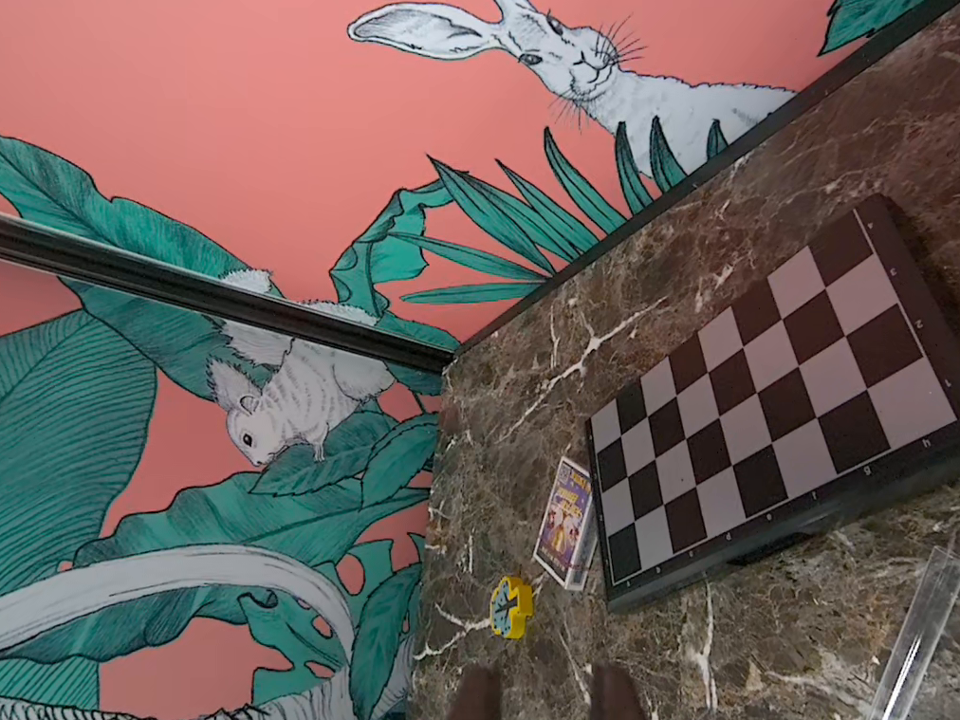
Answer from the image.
Prompt: The tube @ 946,570 and the chessboard @ 826,404: which one is nearer to the camera?
Response: tube

Prompt: Can you tell how far the yellow toy @ 509,609 is from the camera in millimeters?
Response: 589

Prompt: 200 millimeters of clearance, enough for the chessboard @ 826,404? Answer yes or no.
Response: Yes.

